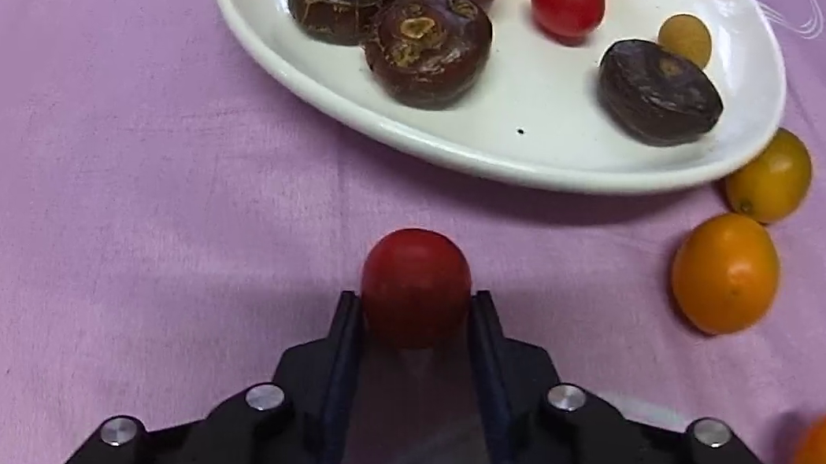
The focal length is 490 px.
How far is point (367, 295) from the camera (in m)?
0.118
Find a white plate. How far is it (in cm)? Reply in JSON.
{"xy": [531, 123], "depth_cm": 16.2}
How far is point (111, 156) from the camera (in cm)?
14.8
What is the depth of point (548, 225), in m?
0.150
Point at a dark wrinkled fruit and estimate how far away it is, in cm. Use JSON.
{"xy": [654, 90], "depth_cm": 14.8}
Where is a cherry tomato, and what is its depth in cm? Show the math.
Position in the image: (413, 289)
Edge pixels: (416, 229), (416, 348)
Apparent size = 348 - 229 = 119 px
Physical size ≈ 3.0 cm
Depth = focal length × physical size / apparent size = 490 × 3.0 / 119 = 12.4 cm
